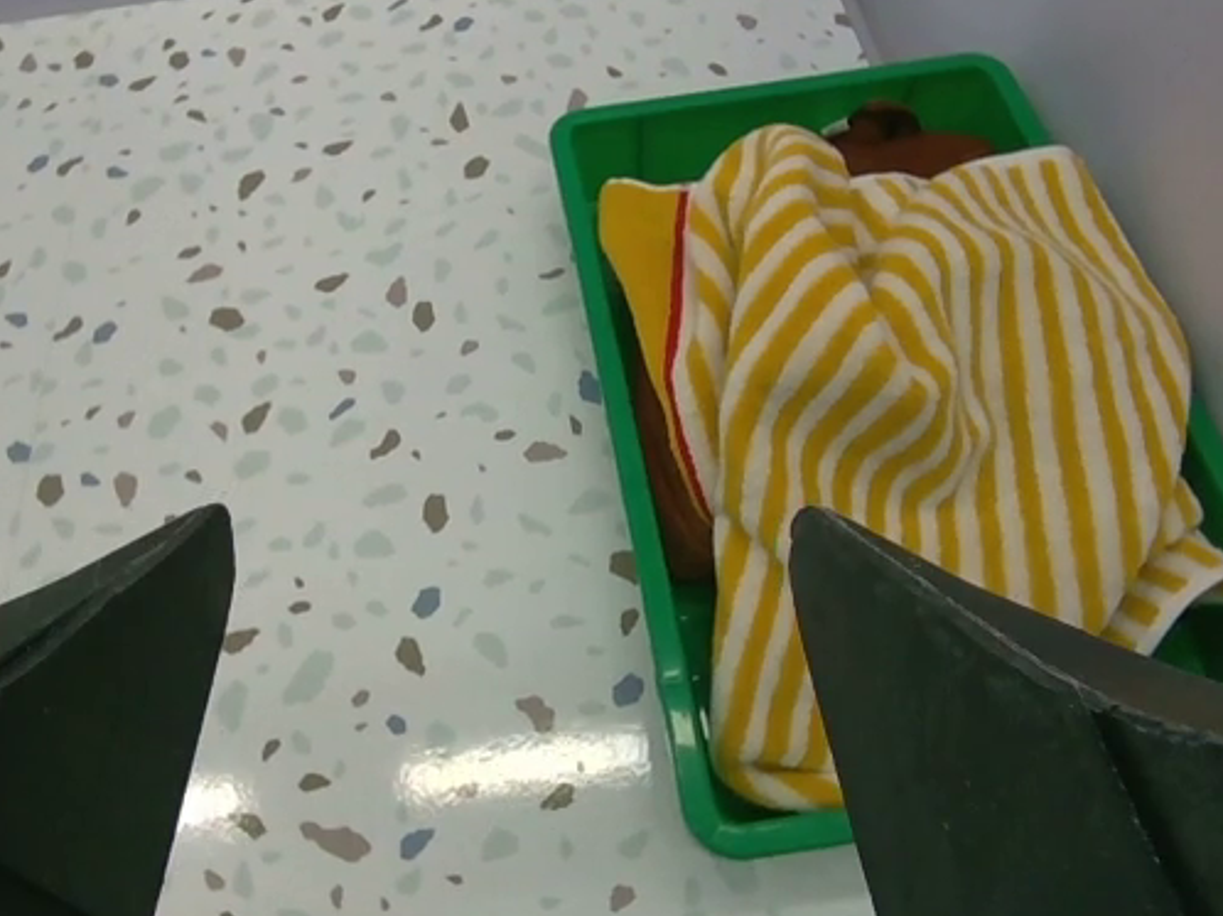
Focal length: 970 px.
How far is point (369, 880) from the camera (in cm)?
39.1
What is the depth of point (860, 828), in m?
0.120
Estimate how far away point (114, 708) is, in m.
0.106
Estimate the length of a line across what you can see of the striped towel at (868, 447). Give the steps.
Real size ≈ 21.7 cm
Endpoints: (658, 505), (1188, 361)
Apparent size = √((1188 - 658)² + (505 - 361)²) = 549 px
